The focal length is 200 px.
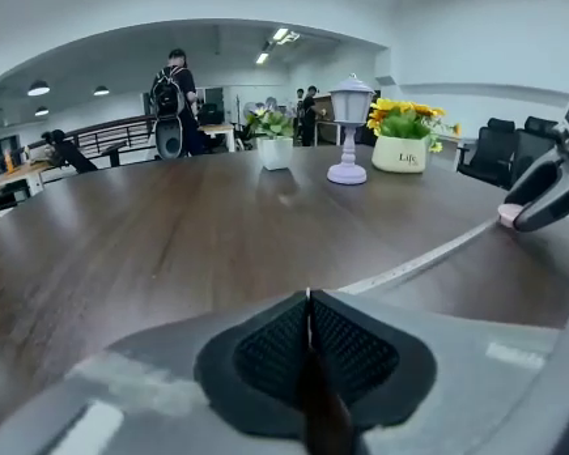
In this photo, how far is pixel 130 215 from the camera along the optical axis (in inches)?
9.82

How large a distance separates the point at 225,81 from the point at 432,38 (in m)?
4.51

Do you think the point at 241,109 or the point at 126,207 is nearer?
the point at 126,207

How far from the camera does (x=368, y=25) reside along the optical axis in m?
1.84

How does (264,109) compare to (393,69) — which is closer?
(264,109)

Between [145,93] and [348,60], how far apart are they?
4598 millimetres

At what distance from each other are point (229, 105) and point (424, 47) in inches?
174.13

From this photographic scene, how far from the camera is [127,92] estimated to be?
3.07 metres

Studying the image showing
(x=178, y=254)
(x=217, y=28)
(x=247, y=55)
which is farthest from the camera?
(x=247, y=55)

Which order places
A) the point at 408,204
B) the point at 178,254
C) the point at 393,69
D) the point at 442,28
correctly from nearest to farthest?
1. the point at 178,254
2. the point at 408,204
3. the point at 442,28
4. the point at 393,69

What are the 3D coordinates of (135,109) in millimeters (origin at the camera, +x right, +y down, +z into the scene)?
(-3390, -2445, 3335)

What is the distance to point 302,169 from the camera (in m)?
0.42

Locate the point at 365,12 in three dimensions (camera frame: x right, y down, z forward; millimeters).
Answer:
(1167, -3160, 1714)

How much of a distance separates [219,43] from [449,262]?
5816mm

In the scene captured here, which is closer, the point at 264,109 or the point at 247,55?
the point at 264,109

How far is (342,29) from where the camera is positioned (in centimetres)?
184.6

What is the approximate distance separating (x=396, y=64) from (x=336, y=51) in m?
1.82

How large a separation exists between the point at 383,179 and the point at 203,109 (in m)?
3.69

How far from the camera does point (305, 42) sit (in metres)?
3.65

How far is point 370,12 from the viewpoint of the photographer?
5.634ft

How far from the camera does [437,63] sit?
1646mm

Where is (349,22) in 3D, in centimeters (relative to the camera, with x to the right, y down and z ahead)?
(89.8, -290.0, 179.7)

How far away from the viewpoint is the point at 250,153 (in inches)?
23.63
